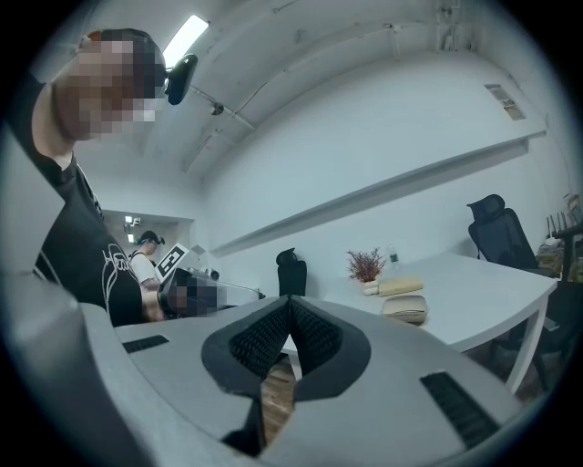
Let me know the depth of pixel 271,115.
About 1631 millimeters.
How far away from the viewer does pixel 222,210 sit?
About 2093 millimeters.
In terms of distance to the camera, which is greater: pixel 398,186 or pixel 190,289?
Pixel 398,186.
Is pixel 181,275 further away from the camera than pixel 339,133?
Nope.
